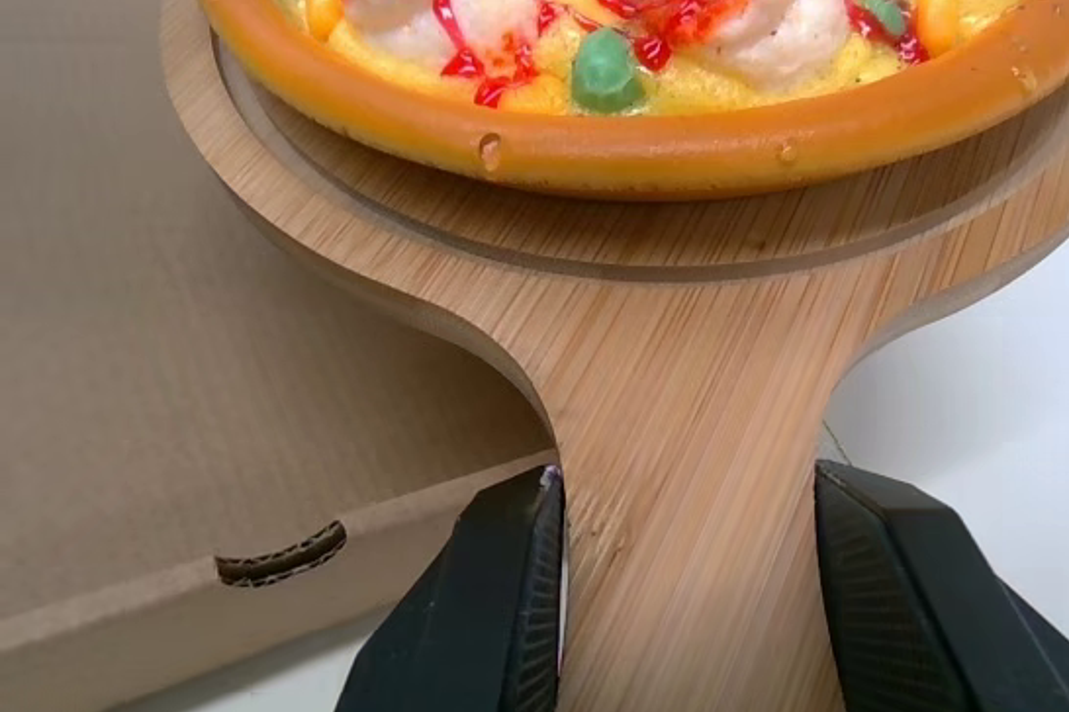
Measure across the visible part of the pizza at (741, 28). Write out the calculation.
Real size ~ 10.3 cm
Edges: (300, 28), (983, 28)
Size in the image = 983 - 300 = 683 px
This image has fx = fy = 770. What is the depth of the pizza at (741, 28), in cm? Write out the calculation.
Depth = focal length * real size / size in the image = 770 * 10.3 / 683 = 11.6 cm
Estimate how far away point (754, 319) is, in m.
0.10
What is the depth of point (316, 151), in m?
0.12
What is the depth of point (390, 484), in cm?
18.0
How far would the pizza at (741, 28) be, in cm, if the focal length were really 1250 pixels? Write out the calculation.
Depth = focal length * real size / size in the image = 1250 * 10.3 / 683 = 18.9 cm
